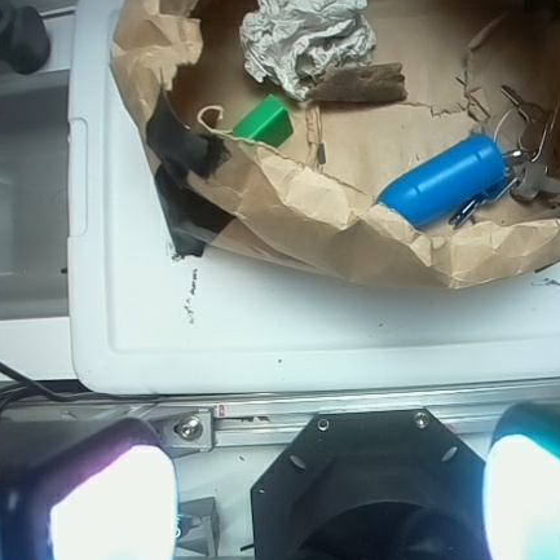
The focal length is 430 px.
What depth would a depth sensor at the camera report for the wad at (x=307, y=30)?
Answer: 10.4 in
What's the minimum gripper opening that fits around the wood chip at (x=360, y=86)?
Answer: 0.9 in
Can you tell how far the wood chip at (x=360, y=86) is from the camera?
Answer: 11.0 in
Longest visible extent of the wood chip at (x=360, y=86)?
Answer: 2.5 in
